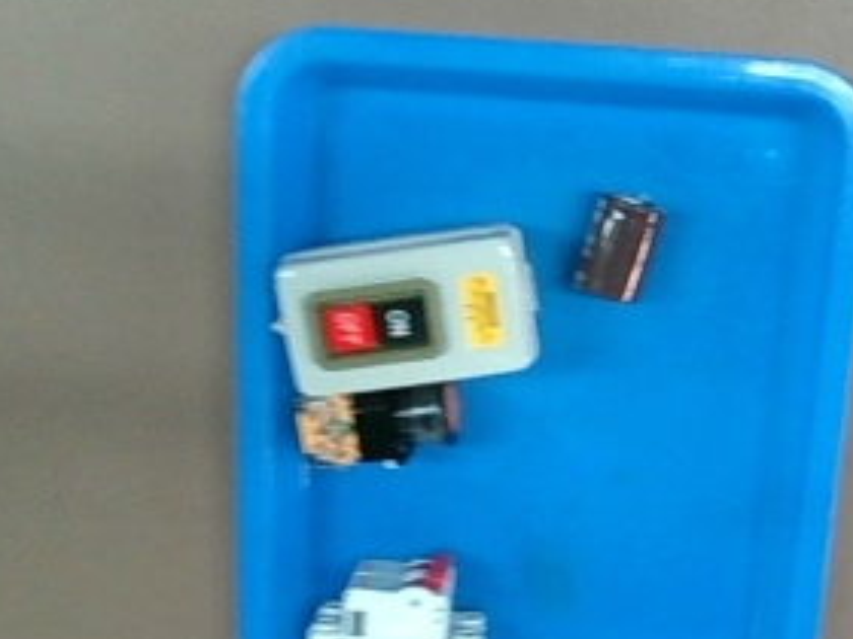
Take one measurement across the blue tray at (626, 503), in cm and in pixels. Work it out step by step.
Actual size ≈ 26.3 cm
Edge pixels: (238, 387), (843, 426)
Apparent size = √((843 - 238)² + (426 - 387)²) = 606 px
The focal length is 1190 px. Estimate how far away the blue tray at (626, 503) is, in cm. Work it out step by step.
Depth = focal length × actual size / apparent size = 1190 × 26.3 / 606 = 51.6 cm
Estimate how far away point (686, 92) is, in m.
0.49
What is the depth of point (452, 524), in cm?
55.8
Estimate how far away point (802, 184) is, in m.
0.51
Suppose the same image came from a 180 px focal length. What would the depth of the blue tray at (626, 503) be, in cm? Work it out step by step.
Depth = focal length × actual size / apparent size = 180 × 26.3 / 606 = 7.8 cm
